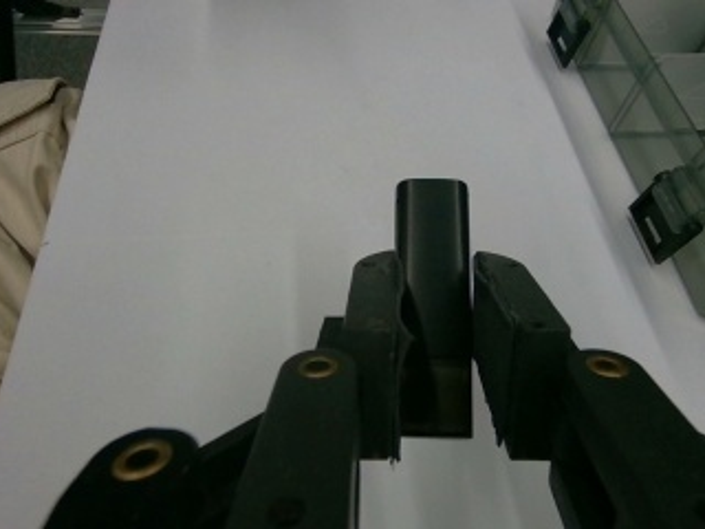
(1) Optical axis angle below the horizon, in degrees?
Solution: Approx. 59 degrees.
